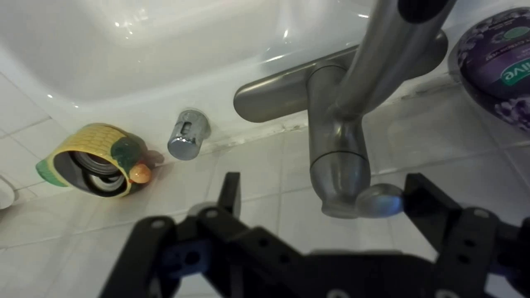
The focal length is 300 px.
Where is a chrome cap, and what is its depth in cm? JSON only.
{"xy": [188, 134], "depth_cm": 38.9}
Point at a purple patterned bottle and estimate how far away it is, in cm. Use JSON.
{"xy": [497, 62], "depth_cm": 26.9}
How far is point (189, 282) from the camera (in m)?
0.320
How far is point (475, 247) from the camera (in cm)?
8.9
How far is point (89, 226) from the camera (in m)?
0.472
